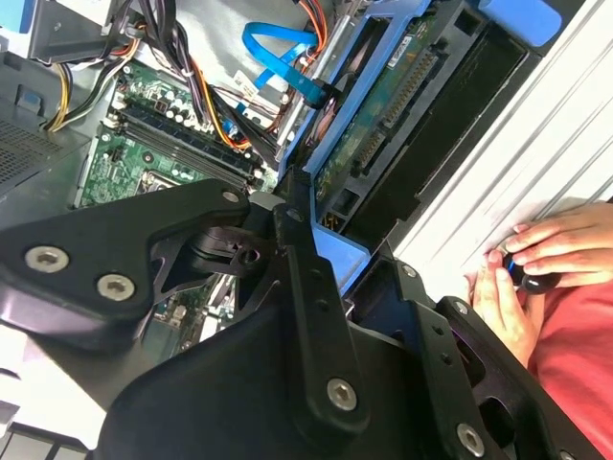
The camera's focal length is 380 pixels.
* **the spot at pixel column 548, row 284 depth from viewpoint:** 434 millimeters.
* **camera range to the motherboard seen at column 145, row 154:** 393 millimeters.
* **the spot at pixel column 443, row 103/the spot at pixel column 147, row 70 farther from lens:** The spot at pixel column 147, row 70.
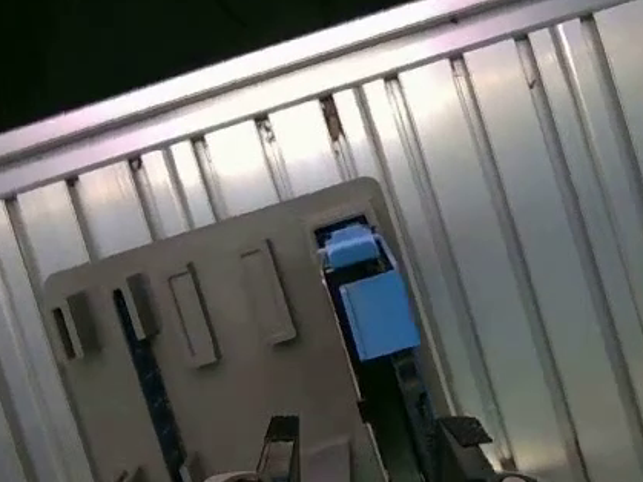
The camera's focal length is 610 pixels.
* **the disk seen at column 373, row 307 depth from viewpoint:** 202 millimeters.
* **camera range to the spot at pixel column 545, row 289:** 358 millimeters.
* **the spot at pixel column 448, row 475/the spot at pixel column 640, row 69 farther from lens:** The spot at pixel column 640, row 69.
